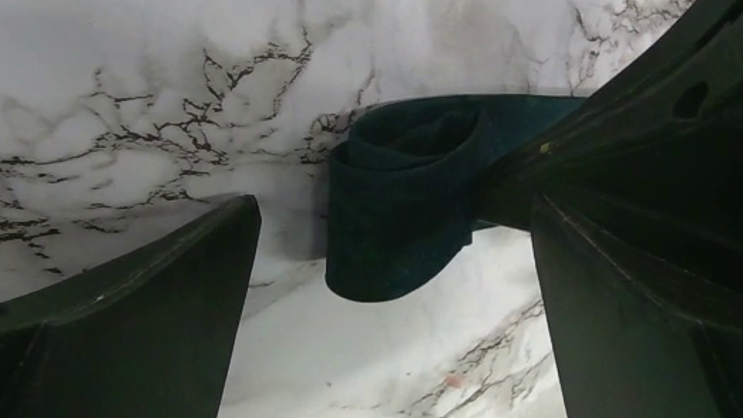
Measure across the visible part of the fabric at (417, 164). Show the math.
Actual span ~ 4.2 cm
Endpoints: (359, 120), (470, 204)
Span in pixels = sqrt((470 - 359)**2 + (204 - 120)**2) = 139 px
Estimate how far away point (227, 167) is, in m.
0.148
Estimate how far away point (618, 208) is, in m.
0.150
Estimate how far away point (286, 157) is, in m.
0.159
